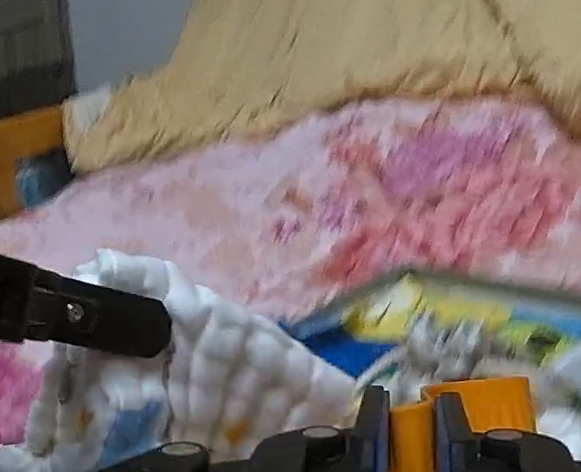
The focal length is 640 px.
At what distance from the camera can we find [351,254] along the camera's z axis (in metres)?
0.625

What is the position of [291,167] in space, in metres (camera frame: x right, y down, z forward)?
(0.001, -0.081, 0.761)

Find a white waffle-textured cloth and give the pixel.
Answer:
(221, 351)

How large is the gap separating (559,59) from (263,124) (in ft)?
1.335

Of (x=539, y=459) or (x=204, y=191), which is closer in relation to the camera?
(x=539, y=459)

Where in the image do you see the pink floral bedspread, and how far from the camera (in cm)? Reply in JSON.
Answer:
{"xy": [404, 203], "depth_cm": 67.9}

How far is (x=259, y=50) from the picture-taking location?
103.9cm

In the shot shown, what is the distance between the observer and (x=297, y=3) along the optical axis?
1003mm

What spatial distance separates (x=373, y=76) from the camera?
824 mm

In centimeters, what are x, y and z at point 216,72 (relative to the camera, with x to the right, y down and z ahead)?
(-13.4, -28.2, 109.0)

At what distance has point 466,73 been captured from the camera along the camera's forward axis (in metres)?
0.769

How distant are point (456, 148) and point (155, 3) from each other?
3.513 feet

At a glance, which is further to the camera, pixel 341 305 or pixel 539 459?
pixel 341 305

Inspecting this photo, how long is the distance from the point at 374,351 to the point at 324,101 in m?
0.459

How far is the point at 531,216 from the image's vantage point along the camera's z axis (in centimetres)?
60.8

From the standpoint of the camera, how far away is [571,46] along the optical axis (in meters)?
0.682

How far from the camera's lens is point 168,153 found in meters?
0.884

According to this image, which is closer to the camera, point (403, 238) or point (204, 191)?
point (403, 238)

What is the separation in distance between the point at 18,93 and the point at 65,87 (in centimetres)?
23.6
